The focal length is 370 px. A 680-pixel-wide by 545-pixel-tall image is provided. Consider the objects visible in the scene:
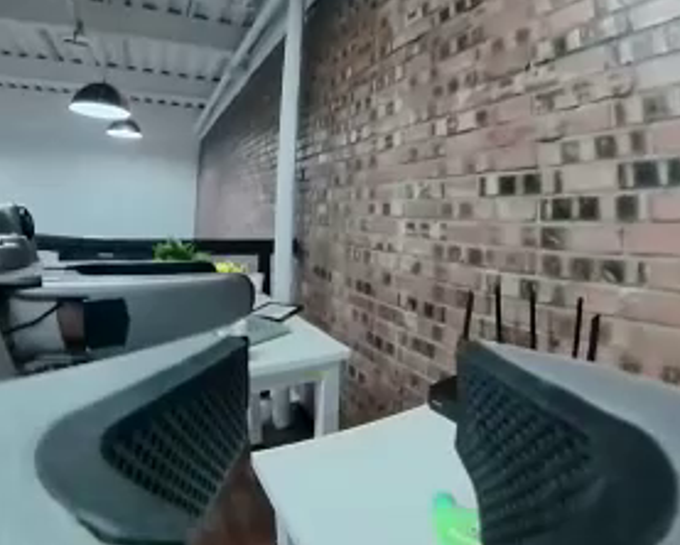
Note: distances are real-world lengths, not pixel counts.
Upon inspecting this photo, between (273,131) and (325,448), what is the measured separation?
7.148ft

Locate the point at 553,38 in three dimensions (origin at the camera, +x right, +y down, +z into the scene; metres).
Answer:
(0.483, -0.489, 0.633)

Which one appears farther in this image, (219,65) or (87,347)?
(219,65)

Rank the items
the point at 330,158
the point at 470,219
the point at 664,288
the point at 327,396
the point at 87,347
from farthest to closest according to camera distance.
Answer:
the point at 330,158 > the point at 327,396 > the point at 470,219 > the point at 664,288 > the point at 87,347

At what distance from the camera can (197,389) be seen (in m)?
0.08

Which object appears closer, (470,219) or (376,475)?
(376,475)

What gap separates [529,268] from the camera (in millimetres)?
797

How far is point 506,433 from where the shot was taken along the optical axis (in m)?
0.09

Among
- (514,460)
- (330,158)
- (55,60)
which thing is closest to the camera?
(514,460)

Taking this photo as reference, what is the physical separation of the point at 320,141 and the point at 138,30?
2431mm

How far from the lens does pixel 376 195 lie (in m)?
1.32

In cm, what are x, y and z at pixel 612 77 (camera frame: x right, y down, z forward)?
(53.6, -34.2, 54.5)

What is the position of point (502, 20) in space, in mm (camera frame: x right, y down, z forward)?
(419, -610, 736)

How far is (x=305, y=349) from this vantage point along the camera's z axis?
1.06m

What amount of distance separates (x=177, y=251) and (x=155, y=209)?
4.38m

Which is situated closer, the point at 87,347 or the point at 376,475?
the point at 87,347

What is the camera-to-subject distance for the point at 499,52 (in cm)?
76.8

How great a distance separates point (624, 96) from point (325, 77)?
4.688 feet

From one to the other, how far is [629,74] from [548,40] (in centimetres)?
21.8

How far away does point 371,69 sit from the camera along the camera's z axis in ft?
4.20

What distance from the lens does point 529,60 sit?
0.70 metres

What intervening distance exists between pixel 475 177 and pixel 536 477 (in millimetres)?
932

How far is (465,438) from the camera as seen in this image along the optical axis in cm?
10.6
